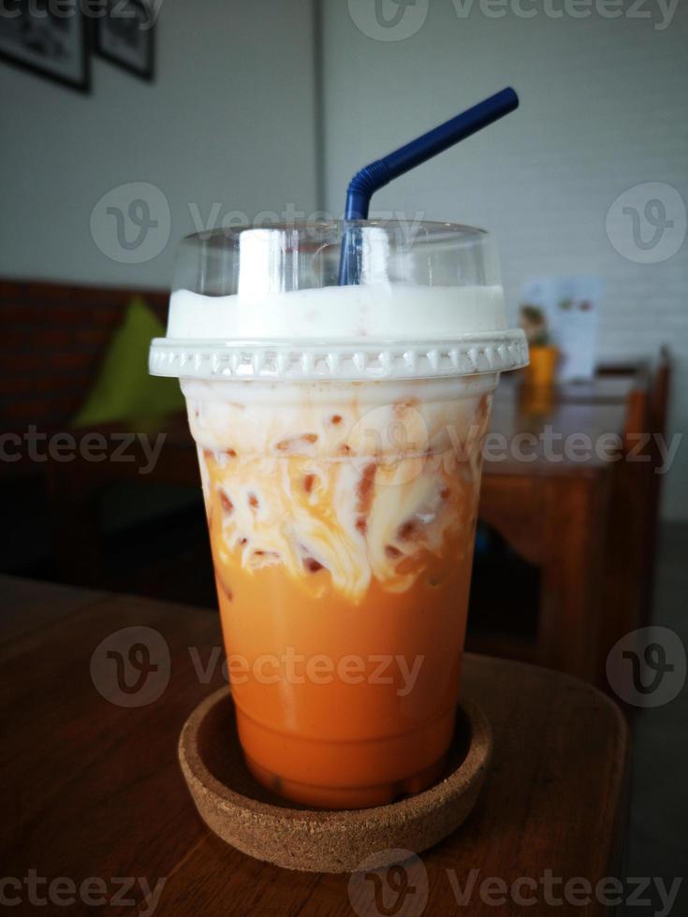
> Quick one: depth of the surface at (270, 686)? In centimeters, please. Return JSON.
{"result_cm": 26.7}
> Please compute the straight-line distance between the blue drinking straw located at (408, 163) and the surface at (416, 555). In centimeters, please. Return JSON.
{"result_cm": 10.7}
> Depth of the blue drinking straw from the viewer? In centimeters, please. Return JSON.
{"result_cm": 26.4}
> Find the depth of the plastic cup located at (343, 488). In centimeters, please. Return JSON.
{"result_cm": 24.8}
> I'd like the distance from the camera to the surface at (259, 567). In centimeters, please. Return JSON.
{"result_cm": 25.9}
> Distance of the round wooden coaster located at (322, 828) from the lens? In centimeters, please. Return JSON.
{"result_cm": 24.2}
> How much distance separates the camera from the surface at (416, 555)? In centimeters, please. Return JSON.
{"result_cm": 25.5}
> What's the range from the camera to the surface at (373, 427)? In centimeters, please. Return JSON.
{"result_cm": 24.3}
